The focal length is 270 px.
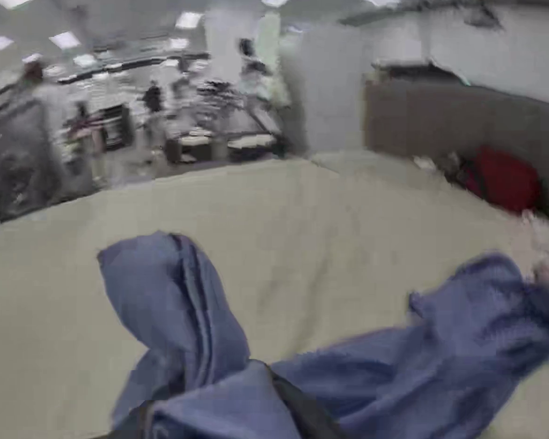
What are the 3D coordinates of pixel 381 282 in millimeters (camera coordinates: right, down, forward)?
(149, 82, 344)

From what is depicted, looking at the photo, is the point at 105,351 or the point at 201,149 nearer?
the point at 105,351

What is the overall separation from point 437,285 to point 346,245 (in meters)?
0.161

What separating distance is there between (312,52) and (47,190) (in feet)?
10.090

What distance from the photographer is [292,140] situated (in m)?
3.566

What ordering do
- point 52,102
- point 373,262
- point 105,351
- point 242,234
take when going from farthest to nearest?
1. point 52,102
2. point 242,234
3. point 373,262
4. point 105,351

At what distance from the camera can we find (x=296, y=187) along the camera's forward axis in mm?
738

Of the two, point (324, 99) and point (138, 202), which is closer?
point (138, 202)

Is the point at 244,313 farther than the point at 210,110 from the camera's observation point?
No

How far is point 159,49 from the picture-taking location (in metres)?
5.971

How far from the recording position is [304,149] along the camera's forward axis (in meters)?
3.308

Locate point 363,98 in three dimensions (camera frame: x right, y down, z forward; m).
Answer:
(0.437, -0.572, 1.165)

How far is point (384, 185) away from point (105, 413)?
0.814 meters

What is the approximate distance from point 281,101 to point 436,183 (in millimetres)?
3094

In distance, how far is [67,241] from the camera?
478 millimetres

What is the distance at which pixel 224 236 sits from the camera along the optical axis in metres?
0.472

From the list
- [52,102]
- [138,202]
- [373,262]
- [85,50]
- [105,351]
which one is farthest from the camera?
[85,50]

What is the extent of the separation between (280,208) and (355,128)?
3.234 m

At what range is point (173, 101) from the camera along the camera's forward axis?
10.958 ft

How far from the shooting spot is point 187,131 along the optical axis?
12.210ft

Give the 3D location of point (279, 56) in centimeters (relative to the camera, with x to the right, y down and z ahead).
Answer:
(16.0, -235.0, 344.8)

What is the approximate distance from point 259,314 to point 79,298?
26.6 cm

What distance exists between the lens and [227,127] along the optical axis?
153.51 inches
